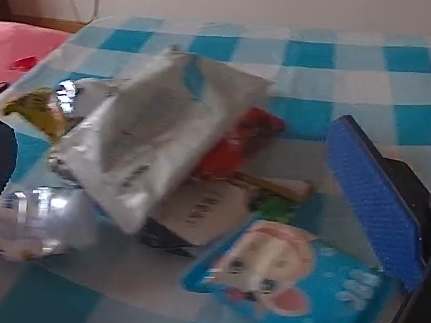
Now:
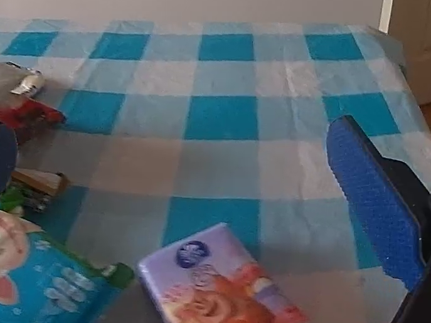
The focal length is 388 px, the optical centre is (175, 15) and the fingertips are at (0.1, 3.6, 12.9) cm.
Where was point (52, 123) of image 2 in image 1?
[276, 130]
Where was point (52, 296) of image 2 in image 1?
[344, 298]
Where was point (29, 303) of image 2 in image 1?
[321, 310]
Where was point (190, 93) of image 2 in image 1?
[391, 102]
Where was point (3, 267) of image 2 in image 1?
[288, 279]
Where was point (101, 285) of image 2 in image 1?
[384, 281]
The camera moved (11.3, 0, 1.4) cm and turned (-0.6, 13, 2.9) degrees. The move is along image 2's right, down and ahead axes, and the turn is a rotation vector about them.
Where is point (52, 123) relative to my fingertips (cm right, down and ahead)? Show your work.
In image 1: (276, 130)
Lens distortion: too large to triangulate
Estimated depth: about 28.7 cm
Right of the camera: about -9.7 cm
Down from the camera: about 8.5 cm
From the fingertips = (right, down, depth) - fingertips = (-9.7, 8.5, 28.7) - (0.1, 3.6, 12.9) = (-9.8, 4.9, 15.8) cm
Would closing now pinch that exact spot? no
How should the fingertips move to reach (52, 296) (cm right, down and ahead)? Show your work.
In image 1: (344, 298)
Lens distortion: too large to triangulate
Estimated depth: about 13.8 cm
Right of the camera: about -5.7 cm
Down from the camera: about 13.1 cm
From the fingertips = (right, down, depth) - fingertips = (-5.7, 13.1, 13.8) - (0.1, 3.6, 12.9) = (-5.8, 9.5, 0.9) cm
Would closing now pinch that exact spot? no
